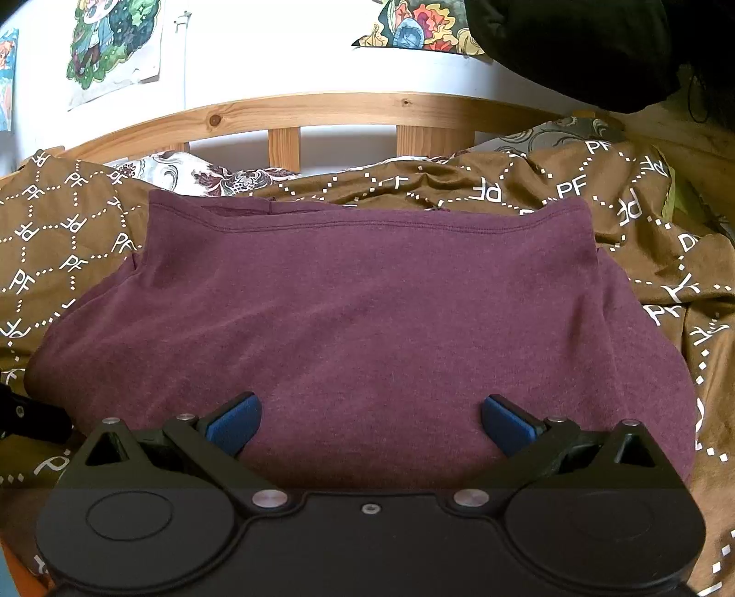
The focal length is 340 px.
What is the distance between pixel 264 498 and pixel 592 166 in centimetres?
34.7

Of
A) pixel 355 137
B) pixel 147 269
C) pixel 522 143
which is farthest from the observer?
pixel 355 137

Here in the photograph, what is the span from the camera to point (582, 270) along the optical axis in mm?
196

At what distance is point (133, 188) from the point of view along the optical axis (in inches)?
13.62

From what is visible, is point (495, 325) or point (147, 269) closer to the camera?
point (495, 325)

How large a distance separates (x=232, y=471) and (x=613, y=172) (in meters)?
0.348

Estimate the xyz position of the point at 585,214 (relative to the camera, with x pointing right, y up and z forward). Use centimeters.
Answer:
(15.7, 7.3, 20.6)

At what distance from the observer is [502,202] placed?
28.9 centimetres

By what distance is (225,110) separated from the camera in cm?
40.5

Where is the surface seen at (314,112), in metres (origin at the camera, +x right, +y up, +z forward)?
(-0.079, 0.287, 0.419)

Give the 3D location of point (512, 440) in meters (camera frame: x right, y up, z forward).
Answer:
(0.046, -0.041, 0.098)

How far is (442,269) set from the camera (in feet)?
0.767

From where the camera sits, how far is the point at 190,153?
1.425 ft

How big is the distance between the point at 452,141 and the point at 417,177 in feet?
0.607

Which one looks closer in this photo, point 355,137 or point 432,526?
point 432,526

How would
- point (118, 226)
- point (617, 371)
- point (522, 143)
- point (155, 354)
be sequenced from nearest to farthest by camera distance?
point (617, 371), point (155, 354), point (118, 226), point (522, 143)

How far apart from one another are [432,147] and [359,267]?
1.020ft

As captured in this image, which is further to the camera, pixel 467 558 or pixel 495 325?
pixel 495 325

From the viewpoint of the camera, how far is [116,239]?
292mm

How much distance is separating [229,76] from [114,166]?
0.774 feet

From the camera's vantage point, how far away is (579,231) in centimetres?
20.4

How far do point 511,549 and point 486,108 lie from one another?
0.533 metres

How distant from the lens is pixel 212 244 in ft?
0.907
